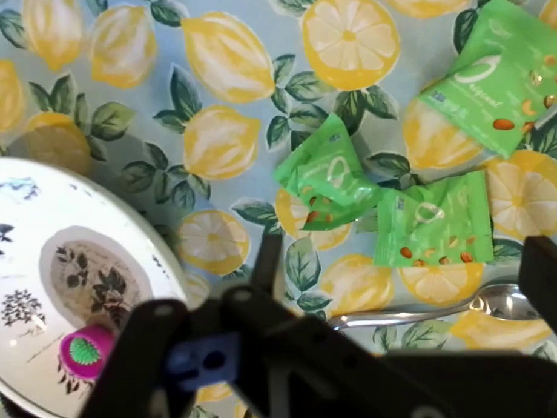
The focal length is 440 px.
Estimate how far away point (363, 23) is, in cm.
34.5
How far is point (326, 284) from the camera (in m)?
0.440
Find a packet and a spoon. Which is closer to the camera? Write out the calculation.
Packet: pixel (520, 65), depth ≈ 31.4 cm
Spoon: pixel (498, 298), depth ≈ 39.4 cm
Compare the depths: 31.4 < 39.4
Answer: packet
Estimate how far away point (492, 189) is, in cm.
36.6
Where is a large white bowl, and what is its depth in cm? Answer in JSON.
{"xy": [32, 228], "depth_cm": 49.3}
